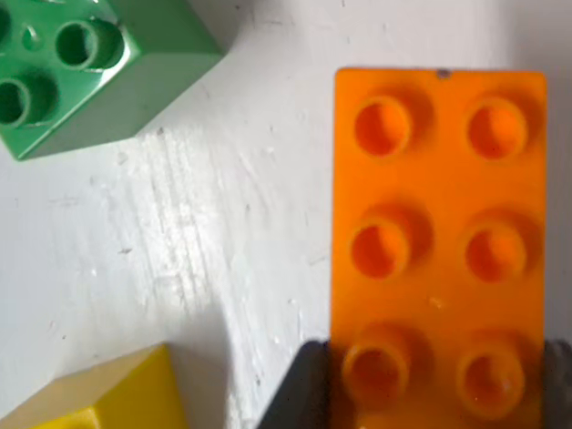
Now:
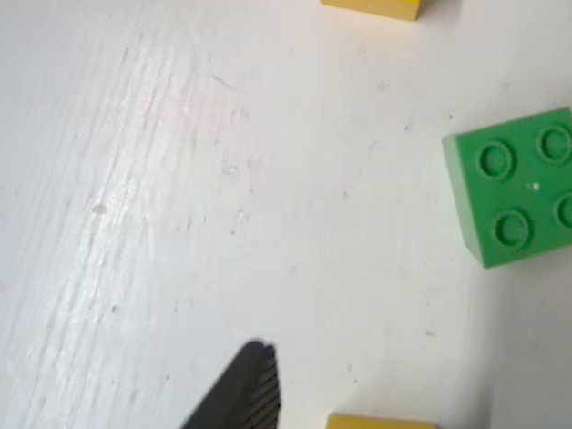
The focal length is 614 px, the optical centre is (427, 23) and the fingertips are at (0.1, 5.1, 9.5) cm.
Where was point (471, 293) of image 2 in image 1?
[157, 186]
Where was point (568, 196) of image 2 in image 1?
[70, 27]
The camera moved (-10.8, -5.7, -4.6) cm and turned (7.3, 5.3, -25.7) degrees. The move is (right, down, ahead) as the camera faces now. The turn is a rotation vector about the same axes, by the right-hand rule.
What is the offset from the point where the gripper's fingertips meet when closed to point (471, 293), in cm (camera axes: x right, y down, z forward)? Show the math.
Same point in image 1: (157, 186)
Lens distortion: small
With the camera's turn undone = (157, 186) rotated by (-7.3, -5.3, 25.7) degrees = (11, 121)
Parallax in x = 11 - 471 = -460 px
Pixels from centre = 11 - 427 = -416 px
Depth = (focal length * move right - pixels from centre * move ahead) / parallax = (614 * (-10.8) - (-416) * (-4.6)) / (-460) = (-6631.2 - 1913.6) / (-460) = -8544.8 / (-460) = 18.6 cm
Right of the camera ~ 1.3 cm
Down from the camera ~ 7.6 cm
From the fingertips = (right, down, depth) - fingertips = (1.3, 7.6, 18.6) - (0.1, 5.1, 9.5) = (1.2, 2.5, 9.1) cm
Is that point where the fingertips would close? no
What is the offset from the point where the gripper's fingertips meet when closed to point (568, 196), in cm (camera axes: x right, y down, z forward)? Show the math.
Same point in image 1: (70, 27)
Lens distortion: small
With the camera's turn undone = (70, 27) rotated by (-7.3, -5.3, 25.7) degrees = (13, -71)
Parallax in x = 13 - 568 = -555 px
Pixels from centre = 13 - 427 = -414 px
Depth = (focal length * move right - pixels from centre * move ahead) / parallax = (614 * (-10.8) - (-414) * (-4.6)) / (-555) = (-6631.2 - 1904.4) / (-555) = -8535.6 / (-555) = 15.4 cm
Right of the camera ~ 3.5 cm
Down from the camera ~ 4.0 cm
From the fingertips = (right, down, depth) - fingertips = (3.5, 4.0, 15.4) - (0.1, 5.1, 9.5) = (3.4, -1.1, 5.9) cm
Is that point where the fingertips would close? no
